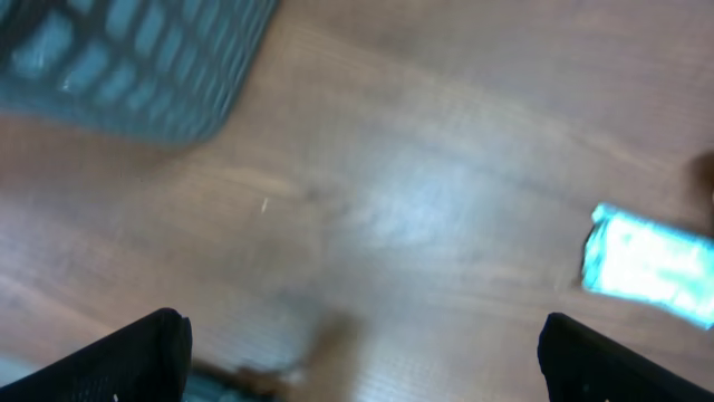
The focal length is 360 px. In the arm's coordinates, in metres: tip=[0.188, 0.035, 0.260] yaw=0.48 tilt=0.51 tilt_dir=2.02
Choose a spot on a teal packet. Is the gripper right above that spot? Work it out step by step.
Teal packet: pixel (648, 261)
Going straight down, the gripper lands at: (352, 250)
Error right in the image: about 0.291 m
Error up in the image: about -0.007 m
Image right, in the arm's axes = (cos(yaw), sin(yaw)) = (cos(0.48), sin(0.48)) = (0.887, 0.462)
Image up, in the arm's axes = (-sin(yaw), cos(yaw)) = (-0.462, 0.887)
Move = error right * image right + error up * image up = 0.291 * (0.887, 0.462) + (-0.007) * (-0.462, 0.887) = (0.261, 0.128) m
Target = tip + move = (0.188, 0.035) + (0.261, 0.128) = (0.449, 0.163) m
Length of the move = sqrt(0.261^2 + 0.128^2) = 0.291 m
Lined up (within 0.02 m)? 0.291 >= 0.02, so no
